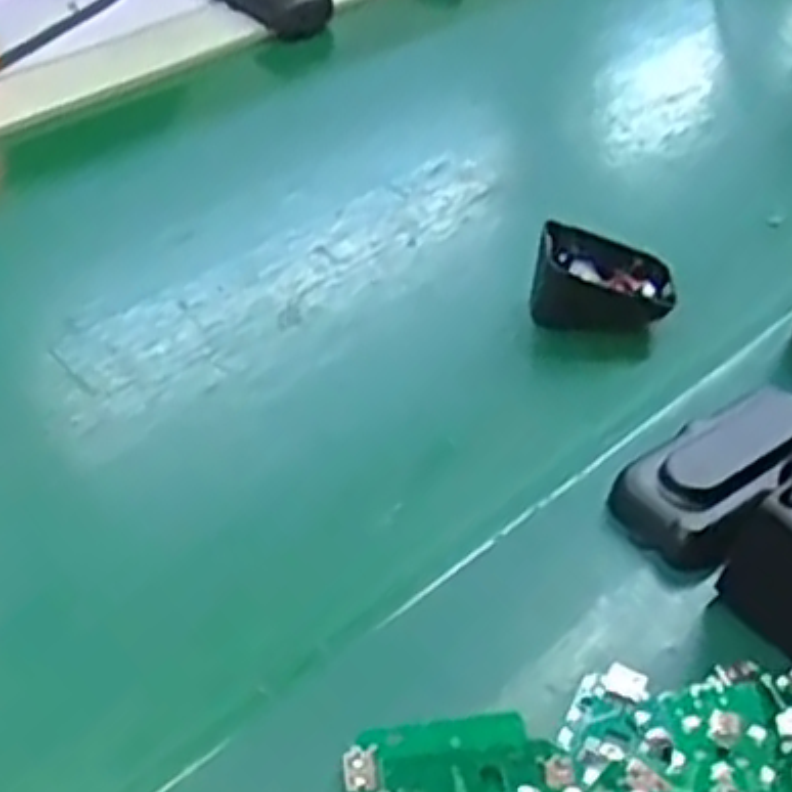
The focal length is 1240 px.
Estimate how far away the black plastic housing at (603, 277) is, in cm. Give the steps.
Endpoints: (530, 290), (675, 290)
Real size ≈ 7.1 cm
Size in the image = 675 − 530 = 145 px
Depth = focal length × real size / size in the image = 1240 × 7.1 / 145 = 60.7 cm
